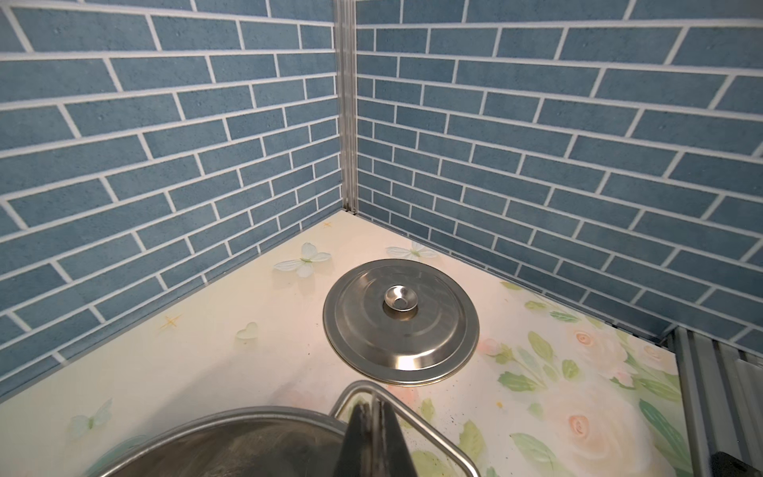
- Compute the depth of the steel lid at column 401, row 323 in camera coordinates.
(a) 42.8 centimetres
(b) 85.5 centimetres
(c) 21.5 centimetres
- (a) 42.8 centimetres
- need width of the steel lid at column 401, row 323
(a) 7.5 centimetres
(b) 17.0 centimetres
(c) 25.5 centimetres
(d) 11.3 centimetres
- (c) 25.5 centimetres
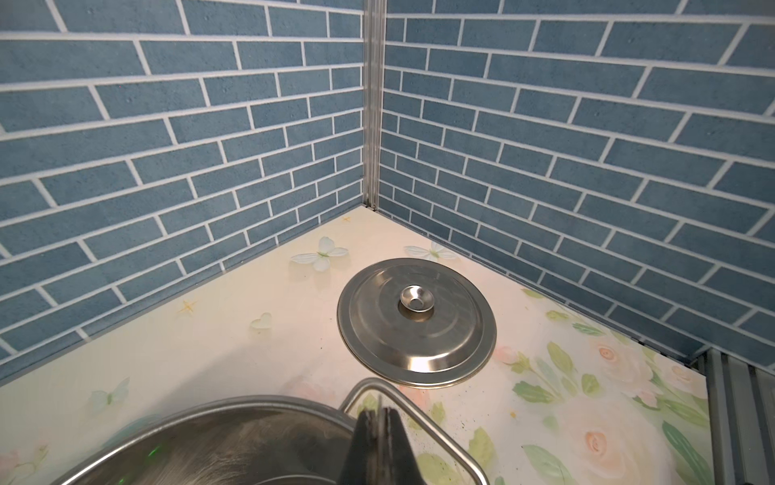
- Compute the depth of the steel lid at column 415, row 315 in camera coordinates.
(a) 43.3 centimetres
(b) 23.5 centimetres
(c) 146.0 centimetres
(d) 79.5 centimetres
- (a) 43.3 centimetres
